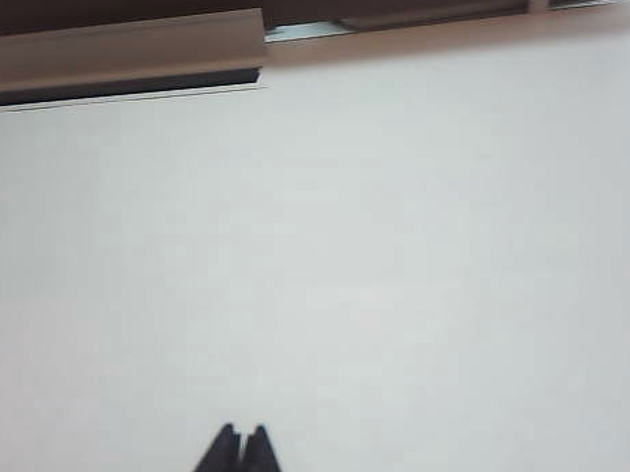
(1) Give the depth of pixel (57, 354) relative to the camera. (Unit: meters) Digits only.
Solution: 0.337
(2) Give the depth of pixel (22, 99) relative to the camera. (Unit: meters) Digits only.
Solution: 0.703
(3) I need to know if pixel (270, 241) is closer than 0.2 m to the camera. (Y/N)
Solution: N.
(4) Could you tell me how far apart pixel (441, 359) and pixel (57, 354) really are? (Unit: meters) Digits only.
Solution: 0.203
(5) For this image, determine the depth of pixel (441, 359). (Unit: meters) Digits only.
Solution: 0.302
